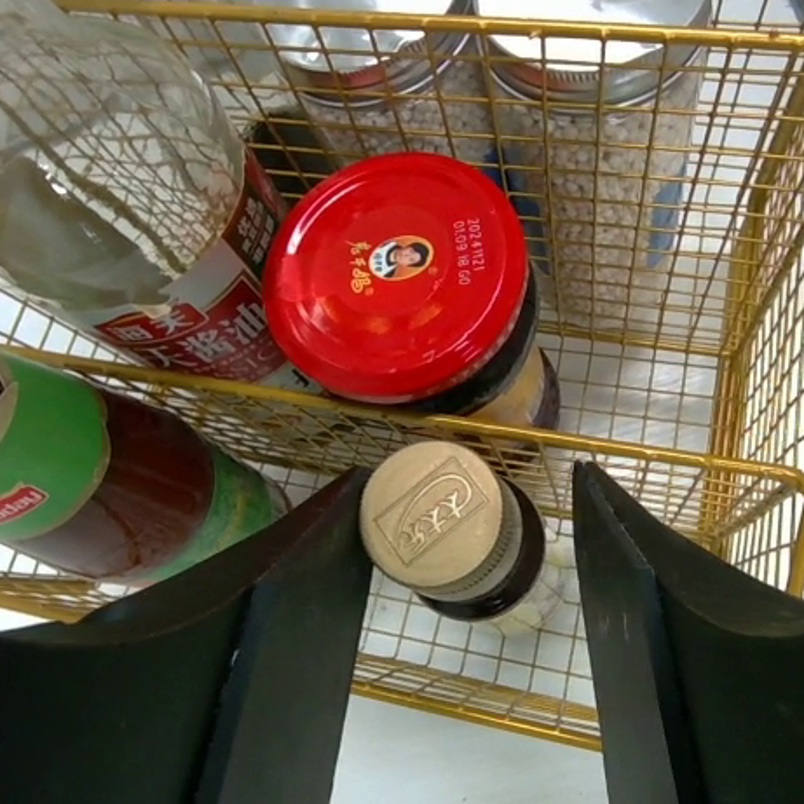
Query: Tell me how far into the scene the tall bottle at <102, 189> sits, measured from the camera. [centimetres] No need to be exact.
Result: It's about 13 cm away.
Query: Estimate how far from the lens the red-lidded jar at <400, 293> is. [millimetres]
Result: 163 mm, roughly.
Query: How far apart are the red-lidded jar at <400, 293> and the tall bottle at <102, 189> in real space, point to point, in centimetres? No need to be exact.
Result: Approximately 6 cm.
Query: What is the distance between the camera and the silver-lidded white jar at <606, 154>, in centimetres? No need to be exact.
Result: Roughly 19 cm from the viewpoint.
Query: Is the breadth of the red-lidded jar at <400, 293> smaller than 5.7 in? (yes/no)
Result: yes
